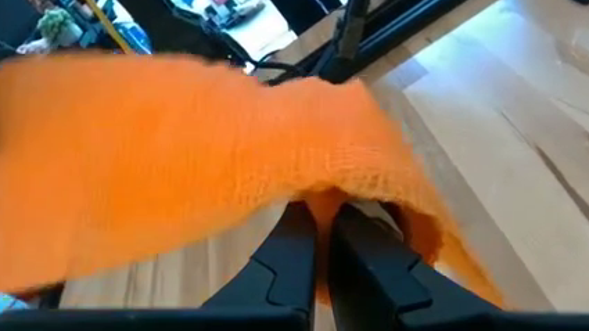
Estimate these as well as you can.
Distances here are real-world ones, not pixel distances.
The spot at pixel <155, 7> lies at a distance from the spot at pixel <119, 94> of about 0.354 m.
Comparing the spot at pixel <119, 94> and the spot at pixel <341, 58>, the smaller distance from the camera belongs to the spot at pixel <119, 94>.
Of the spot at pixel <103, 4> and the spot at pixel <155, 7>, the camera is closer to the spot at pixel <155, 7>.
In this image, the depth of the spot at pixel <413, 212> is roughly 0.102 m.
